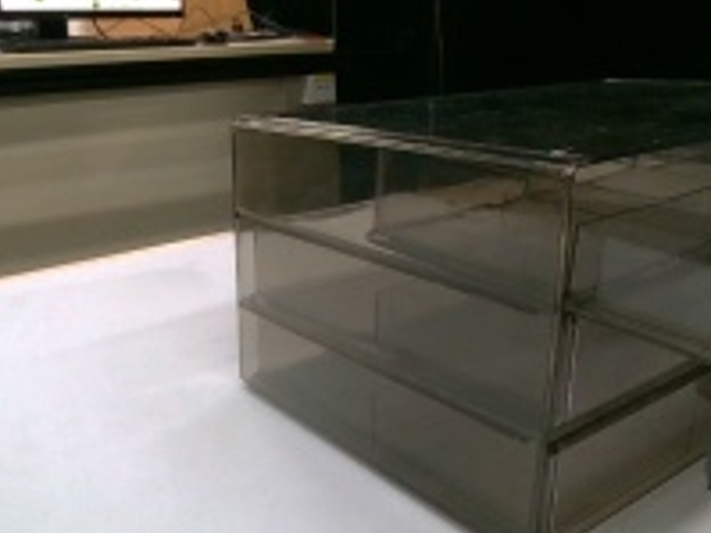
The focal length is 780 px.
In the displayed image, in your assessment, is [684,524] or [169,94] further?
[169,94]

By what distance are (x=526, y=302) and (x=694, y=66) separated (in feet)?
2.910

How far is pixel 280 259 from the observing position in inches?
10.84

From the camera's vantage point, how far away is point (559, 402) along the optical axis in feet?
0.665

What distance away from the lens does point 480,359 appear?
0.217 meters

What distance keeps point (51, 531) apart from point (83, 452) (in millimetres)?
43

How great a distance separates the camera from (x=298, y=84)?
142.8 cm

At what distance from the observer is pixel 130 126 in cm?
121.1

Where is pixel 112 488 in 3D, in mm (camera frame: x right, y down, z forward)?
(-78, 71, 238)

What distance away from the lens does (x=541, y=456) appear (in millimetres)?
206

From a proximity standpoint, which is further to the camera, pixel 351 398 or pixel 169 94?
pixel 169 94

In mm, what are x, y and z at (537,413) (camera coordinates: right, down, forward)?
(45, 37, 204)

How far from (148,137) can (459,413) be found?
3.640ft

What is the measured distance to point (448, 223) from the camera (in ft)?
0.711

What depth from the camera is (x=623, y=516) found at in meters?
0.237

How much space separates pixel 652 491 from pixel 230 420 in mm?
141

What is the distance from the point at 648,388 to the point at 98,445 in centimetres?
17.7

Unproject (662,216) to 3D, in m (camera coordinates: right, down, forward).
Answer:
(0.079, -0.013, 0.214)

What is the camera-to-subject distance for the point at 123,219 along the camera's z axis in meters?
1.238

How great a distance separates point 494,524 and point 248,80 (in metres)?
1.216
